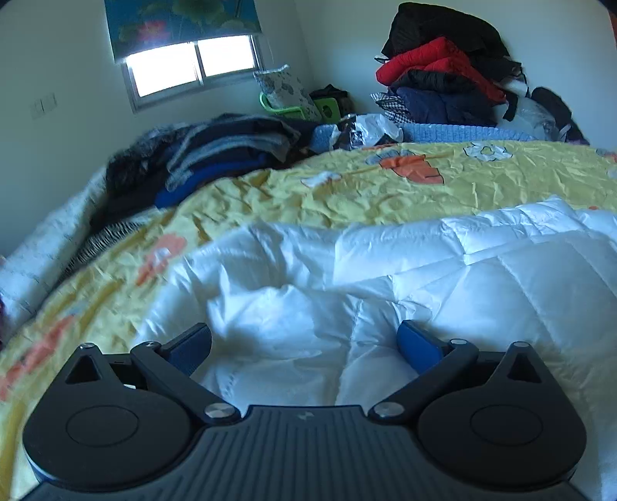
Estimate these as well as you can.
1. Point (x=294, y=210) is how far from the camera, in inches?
Roughly 13 inches from the viewpoint.
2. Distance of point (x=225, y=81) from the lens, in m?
1.80 meters.
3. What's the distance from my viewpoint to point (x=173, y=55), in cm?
It's about 148 centimeters away.
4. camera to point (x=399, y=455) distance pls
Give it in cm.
It's about 4 centimeters away.
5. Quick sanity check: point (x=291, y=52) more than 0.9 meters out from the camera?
Yes
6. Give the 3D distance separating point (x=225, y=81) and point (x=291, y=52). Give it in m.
Approximately 0.77 meters.
